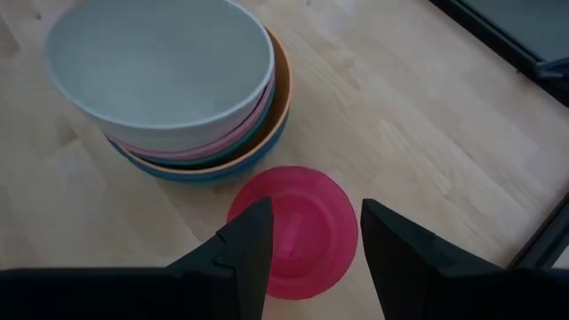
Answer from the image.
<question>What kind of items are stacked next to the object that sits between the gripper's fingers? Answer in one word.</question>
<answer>Bowls</answer>
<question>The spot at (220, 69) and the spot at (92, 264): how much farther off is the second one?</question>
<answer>Looks like 44 mm.</answer>
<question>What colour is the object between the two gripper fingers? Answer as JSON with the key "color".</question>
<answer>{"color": "magenta"}</answer>
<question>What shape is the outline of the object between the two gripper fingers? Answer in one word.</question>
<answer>Round</answer>
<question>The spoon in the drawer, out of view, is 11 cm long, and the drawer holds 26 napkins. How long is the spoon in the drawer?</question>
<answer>The spoon in the drawer is 11 cm long.</answer>
